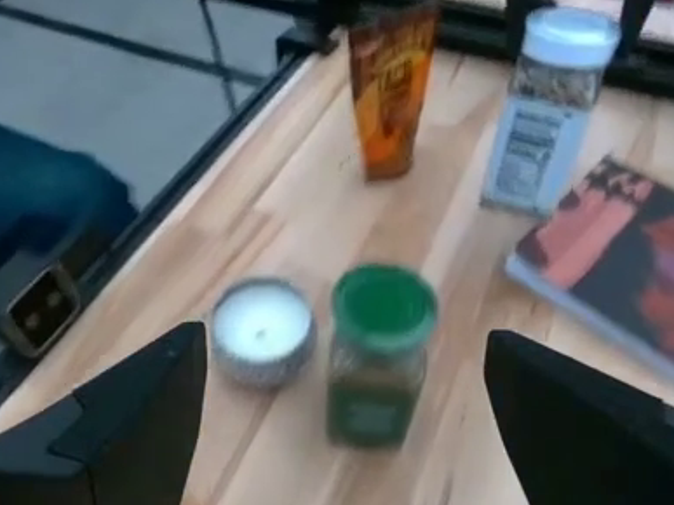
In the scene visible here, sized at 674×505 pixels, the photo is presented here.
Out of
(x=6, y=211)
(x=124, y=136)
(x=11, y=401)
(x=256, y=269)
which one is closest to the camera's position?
(x=11, y=401)

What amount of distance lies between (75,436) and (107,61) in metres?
2.169

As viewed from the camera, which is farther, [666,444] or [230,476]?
[230,476]

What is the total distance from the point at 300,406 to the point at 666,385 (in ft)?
0.693

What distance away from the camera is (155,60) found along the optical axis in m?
1.968

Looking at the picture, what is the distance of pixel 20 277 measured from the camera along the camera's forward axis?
30.2 cm

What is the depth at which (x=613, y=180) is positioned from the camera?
1.434ft

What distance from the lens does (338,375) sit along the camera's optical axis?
0.245 m

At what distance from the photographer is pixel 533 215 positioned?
1.082ft

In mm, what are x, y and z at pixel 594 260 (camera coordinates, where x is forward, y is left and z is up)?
(381, -168, -5)

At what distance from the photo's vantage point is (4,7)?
219.9cm

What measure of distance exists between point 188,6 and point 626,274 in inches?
88.73

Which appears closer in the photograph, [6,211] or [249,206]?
[249,206]

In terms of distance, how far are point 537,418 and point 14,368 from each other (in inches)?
12.70

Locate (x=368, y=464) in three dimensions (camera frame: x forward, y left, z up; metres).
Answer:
(0.298, -0.016, -0.112)

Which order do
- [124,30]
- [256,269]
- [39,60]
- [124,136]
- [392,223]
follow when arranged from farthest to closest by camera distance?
[124,30] > [39,60] > [124,136] > [392,223] > [256,269]

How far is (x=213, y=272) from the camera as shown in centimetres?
37.8

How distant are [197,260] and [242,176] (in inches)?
3.52

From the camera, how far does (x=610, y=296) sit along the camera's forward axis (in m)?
0.363

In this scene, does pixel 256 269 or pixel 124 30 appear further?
pixel 124 30

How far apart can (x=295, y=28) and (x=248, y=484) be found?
1.506 feet

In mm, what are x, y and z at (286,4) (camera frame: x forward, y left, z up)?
(600, 55, 266)

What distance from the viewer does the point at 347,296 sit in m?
0.236
